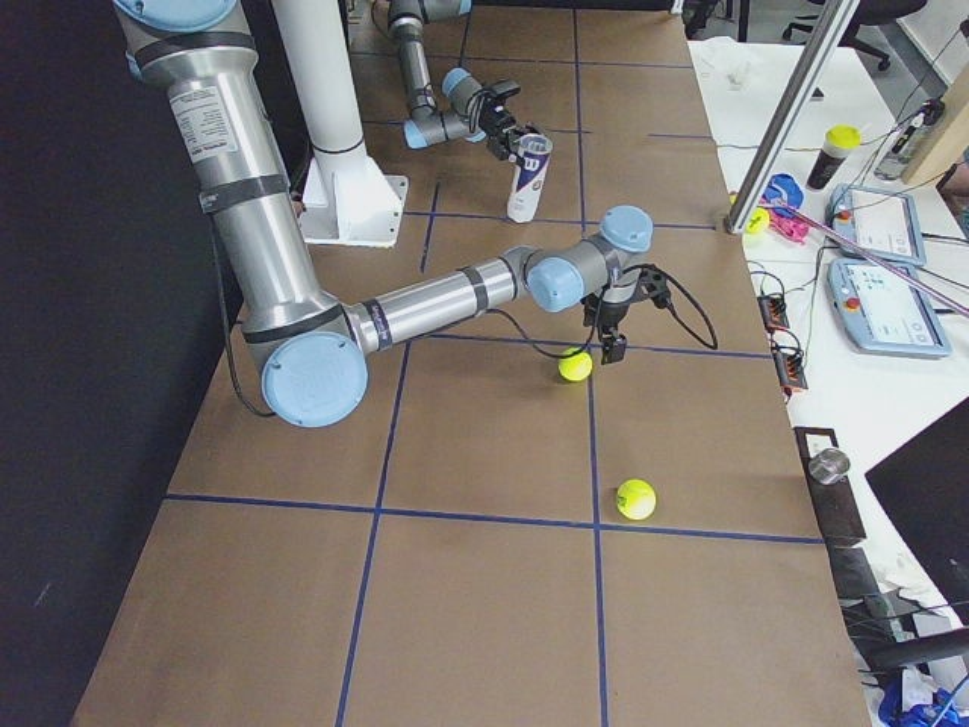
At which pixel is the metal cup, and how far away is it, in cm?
(825, 467), 107.9 cm
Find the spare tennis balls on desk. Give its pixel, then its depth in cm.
(757, 223), 155.3 cm
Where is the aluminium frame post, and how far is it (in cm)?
(830, 28), 102.3 cm
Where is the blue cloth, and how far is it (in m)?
(783, 193), 1.671 m
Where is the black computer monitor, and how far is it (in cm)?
(924, 488), 88.6 cm
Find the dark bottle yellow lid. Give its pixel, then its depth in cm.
(841, 138), 156.0 cm
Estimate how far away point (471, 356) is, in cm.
122.0
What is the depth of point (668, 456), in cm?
108.5
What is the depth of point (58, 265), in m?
0.831
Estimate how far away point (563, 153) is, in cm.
162.7
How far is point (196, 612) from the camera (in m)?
0.925
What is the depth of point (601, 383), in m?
1.180
